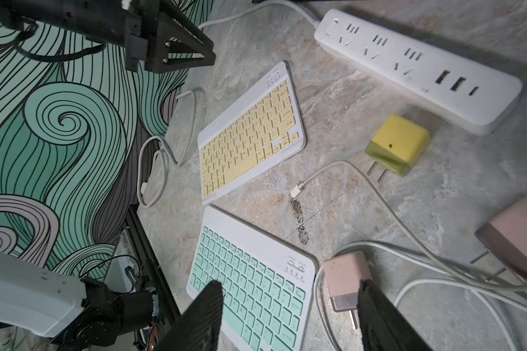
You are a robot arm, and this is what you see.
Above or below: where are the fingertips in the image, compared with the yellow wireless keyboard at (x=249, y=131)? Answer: Below.
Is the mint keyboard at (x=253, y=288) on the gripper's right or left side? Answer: Left.
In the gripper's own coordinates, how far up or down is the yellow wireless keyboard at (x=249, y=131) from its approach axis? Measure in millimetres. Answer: Down by 38 mm.
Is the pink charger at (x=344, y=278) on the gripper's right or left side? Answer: Right.
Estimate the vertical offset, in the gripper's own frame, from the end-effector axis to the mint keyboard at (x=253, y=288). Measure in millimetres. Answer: Down by 199 mm.
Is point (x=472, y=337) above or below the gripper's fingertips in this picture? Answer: Below.
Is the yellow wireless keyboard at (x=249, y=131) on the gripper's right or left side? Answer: Left.
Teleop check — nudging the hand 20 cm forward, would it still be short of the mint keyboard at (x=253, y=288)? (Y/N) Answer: N.
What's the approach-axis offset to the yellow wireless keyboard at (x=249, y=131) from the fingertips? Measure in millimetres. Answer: 300 mm.
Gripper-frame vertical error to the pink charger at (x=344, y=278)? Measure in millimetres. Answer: Down by 101 mm.
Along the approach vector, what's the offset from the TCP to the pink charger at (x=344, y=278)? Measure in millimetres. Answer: 87 mm.
